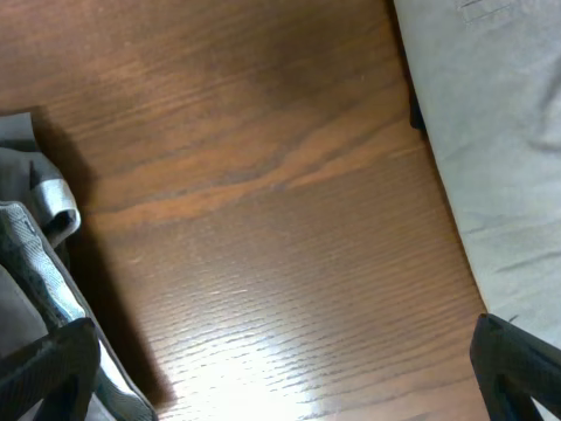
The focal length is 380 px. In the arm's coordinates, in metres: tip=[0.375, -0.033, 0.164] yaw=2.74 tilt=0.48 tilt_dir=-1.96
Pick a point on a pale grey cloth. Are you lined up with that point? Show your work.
Pale grey cloth: pixel (535, 69)
Where the gripper would land: (285, 270)
Error right in the picture ≈ 0.151 m
Error up in the picture ≈ 0.126 m
Picture right, in the arm's axes = (cos(yaw), sin(yaw)) = (cos(2.74), sin(2.74)) = (-0.920, 0.391)
Picture up, in the arm's axes = (-sin(yaw), cos(yaw)) = (-0.391, -0.920)
Move = error right × picture right + error up × picture up = 0.151 × (-0.920, 0.391) + 0.126 × (-0.391, -0.920) = (-0.188, -0.057) m
Goal = tip + move = (0.375, -0.033) + (-0.188, -0.057) = (0.187, -0.090) m
Distance to move = √((-0.188)² + (-0.057)²) = 0.196 m
Lined up (within 0.02 m)? 0.196 ≥ 0.02, so no
